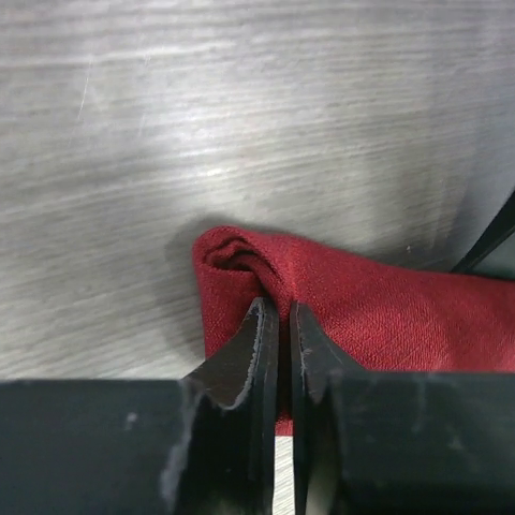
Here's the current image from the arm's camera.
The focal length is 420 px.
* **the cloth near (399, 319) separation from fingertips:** 4.6 centimetres
